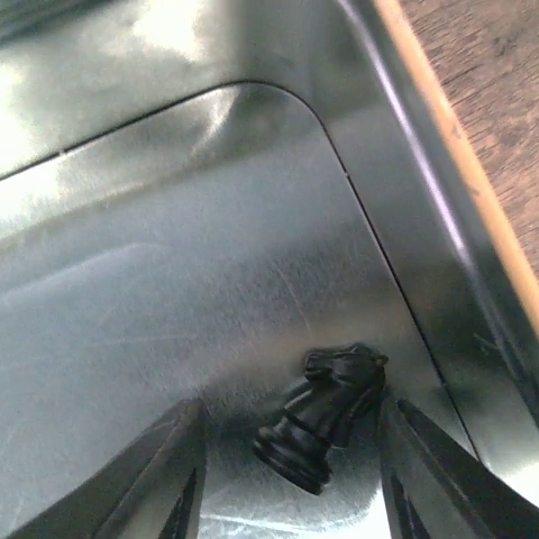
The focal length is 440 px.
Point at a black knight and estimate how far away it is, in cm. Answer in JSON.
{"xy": [328, 416], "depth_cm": 9.7}
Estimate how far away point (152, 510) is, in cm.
6.1
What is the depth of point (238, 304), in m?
0.10
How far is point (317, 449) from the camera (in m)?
0.10
